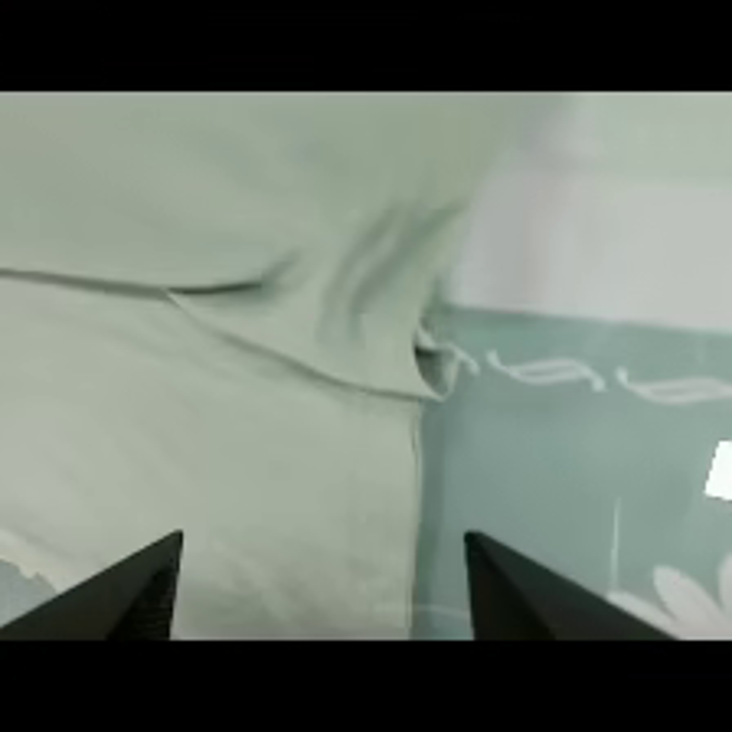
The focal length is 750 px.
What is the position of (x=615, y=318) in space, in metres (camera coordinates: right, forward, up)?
(0.086, 0.216, 0.025)

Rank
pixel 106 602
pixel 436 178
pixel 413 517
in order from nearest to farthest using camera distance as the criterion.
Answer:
pixel 106 602, pixel 436 178, pixel 413 517

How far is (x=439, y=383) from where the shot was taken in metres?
0.252

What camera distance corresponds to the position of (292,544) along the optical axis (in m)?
0.331

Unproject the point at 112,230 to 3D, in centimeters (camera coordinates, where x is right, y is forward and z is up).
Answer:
(-7.2, 26.4, 6.2)

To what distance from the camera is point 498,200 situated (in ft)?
0.679

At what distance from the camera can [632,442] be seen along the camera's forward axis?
23.8 centimetres

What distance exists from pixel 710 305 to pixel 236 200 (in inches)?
5.59

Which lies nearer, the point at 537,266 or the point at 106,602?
the point at 106,602

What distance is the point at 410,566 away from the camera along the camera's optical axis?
31.3 cm

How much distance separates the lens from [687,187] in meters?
0.187

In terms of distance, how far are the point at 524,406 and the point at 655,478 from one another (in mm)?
48

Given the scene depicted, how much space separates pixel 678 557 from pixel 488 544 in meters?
0.109

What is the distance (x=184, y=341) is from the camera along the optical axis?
285mm

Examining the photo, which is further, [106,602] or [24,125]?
[24,125]

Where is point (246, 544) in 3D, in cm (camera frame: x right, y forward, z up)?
(-3.3, 34.3, -6.3)

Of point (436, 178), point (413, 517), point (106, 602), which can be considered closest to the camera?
point (106, 602)

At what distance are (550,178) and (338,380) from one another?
101 millimetres

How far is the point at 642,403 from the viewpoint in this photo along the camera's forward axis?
0.229 m

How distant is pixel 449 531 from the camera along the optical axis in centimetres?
29.2

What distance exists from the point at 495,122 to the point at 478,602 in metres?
0.123

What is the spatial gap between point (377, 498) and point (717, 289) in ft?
0.468

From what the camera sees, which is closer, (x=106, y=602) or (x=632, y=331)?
(x=106, y=602)
